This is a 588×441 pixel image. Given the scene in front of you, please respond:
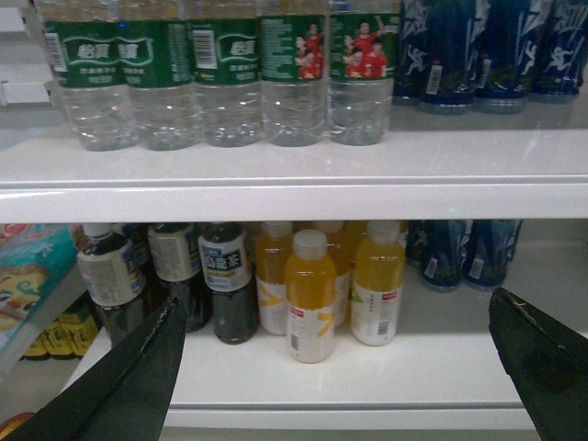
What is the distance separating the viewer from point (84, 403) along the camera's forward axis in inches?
2.51

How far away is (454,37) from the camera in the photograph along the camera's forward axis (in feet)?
1.501

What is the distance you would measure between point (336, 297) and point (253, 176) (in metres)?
0.254

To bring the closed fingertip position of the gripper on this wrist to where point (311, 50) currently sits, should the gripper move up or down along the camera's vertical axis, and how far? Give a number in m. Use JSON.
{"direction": "up", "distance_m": 0.183}

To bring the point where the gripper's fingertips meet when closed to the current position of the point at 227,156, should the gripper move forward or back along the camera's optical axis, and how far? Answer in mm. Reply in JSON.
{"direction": "forward", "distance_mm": 256}

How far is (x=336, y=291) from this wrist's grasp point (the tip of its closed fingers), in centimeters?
40.8

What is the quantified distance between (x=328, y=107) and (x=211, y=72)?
0.379 ft

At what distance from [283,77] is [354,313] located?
0.323 m

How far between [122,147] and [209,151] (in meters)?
0.091

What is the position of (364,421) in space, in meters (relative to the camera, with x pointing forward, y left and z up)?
(0.457, -0.078, -0.241)

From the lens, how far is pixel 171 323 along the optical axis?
89mm

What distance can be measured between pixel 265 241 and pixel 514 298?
0.399 metres

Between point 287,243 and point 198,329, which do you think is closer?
point 287,243

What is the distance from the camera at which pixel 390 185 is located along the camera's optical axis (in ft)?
0.976

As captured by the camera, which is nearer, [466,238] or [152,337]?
[152,337]

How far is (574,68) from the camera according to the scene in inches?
20.24

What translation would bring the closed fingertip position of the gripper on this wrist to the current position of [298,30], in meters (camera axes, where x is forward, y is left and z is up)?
(0.222, 0.011, 0.197)

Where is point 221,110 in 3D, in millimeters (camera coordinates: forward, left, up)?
(366, 79, 117)

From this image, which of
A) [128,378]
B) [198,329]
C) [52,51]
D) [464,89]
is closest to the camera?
[128,378]

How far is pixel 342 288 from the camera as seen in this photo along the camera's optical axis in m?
0.501

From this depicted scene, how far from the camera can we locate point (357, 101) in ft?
1.186

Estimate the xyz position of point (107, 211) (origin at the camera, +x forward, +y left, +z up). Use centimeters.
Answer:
(30.7, 16.2, 1.4)

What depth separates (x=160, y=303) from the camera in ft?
1.682

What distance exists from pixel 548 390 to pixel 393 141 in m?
0.338

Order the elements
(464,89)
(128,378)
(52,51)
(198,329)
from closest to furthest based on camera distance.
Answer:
(128,378)
(52,51)
(464,89)
(198,329)

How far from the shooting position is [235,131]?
1.234 ft

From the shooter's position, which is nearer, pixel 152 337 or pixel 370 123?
pixel 152 337
